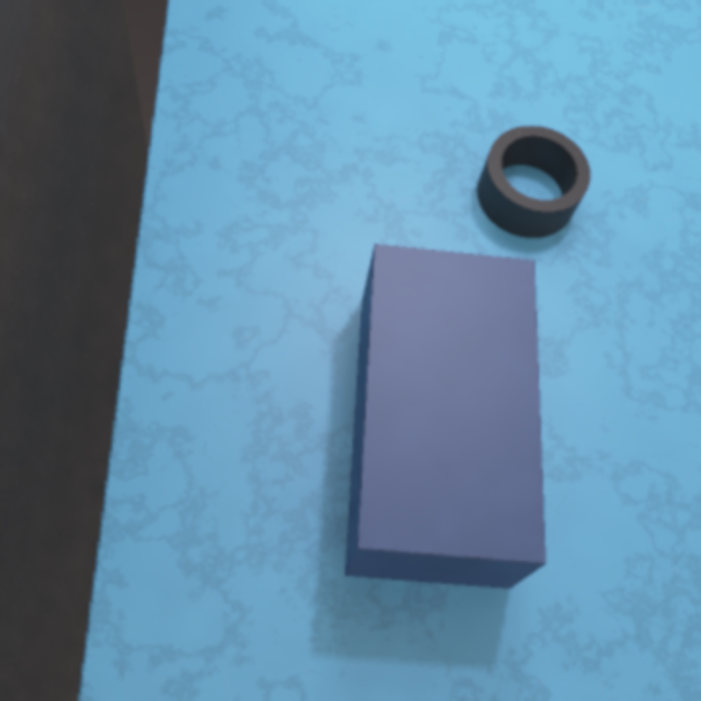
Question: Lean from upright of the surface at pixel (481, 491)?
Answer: 90 deg

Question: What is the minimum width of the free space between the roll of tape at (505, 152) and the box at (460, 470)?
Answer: 9.1 centimetres

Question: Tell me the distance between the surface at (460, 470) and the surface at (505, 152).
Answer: 36.4 centimetres

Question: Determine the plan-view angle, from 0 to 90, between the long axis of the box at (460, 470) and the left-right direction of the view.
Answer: 87 deg

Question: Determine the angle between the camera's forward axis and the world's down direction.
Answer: 26 deg

